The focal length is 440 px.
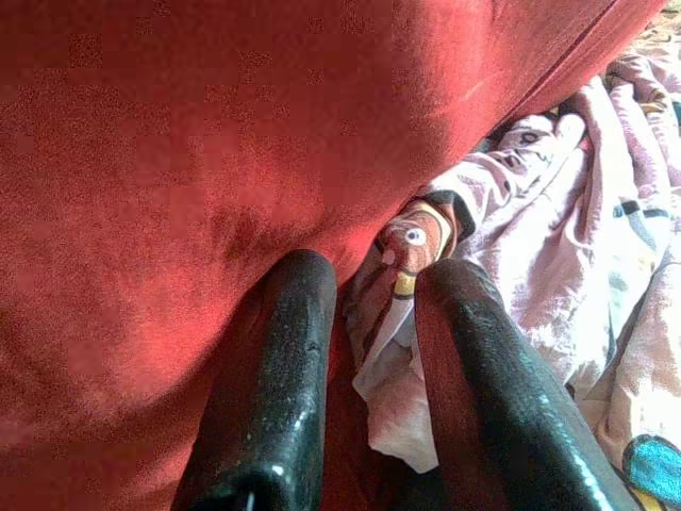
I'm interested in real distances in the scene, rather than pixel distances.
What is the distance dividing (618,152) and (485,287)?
40.3 centimetres

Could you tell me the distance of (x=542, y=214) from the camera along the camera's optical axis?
0.321 meters

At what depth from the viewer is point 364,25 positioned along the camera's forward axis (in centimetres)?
6.3

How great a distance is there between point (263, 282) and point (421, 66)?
0.052 meters

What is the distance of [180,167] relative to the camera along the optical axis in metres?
0.062

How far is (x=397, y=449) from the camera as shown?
0.265 meters

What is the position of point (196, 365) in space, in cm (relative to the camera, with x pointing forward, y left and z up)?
(9.2, 3.1, -2.3)

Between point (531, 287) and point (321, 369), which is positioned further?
point (531, 287)

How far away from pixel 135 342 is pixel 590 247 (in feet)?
1.011

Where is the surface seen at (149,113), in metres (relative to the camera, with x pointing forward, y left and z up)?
(0.057, 0.026, 0.019)

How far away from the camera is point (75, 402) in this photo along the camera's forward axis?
0.248ft

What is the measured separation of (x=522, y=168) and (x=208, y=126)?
1.051 feet

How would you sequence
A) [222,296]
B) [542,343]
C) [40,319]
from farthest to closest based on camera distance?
[542,343] > [222,296] > [40,319]

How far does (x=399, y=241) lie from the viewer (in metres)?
0.247

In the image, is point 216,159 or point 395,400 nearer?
point 216,159

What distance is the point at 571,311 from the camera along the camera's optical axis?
0.917ft

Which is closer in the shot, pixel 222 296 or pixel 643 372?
pixel 222 296

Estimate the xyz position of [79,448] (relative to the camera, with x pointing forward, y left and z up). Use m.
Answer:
(0.081, 0.050, -0.036)

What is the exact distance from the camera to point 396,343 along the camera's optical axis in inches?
11.05

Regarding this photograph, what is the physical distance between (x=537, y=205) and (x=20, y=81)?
334 mm

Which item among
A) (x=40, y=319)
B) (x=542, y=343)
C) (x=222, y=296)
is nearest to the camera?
(x=40, y=319)

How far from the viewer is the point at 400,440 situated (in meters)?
0.263

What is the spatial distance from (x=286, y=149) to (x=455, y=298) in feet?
0.132
